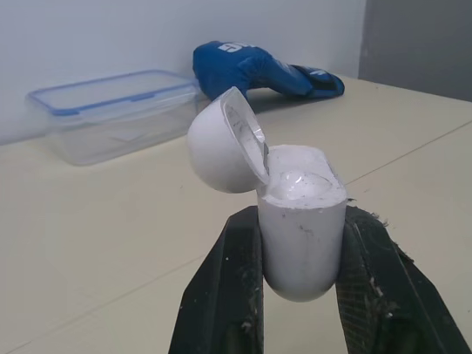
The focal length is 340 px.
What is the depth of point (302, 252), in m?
0.075
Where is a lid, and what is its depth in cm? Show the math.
Location: (228, 148)
Opposite edges: (210, 105), (244, 191)
Size in pixels = √((244 − 210)² + (191 − 105)²) = 92 px
Real size ≈ 2.0 cm
Distance from the camera = focal length × real size / size in pixels = 340 × 2.0 / 92 = 7.4 cm
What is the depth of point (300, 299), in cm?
8.2
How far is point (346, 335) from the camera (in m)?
0.079
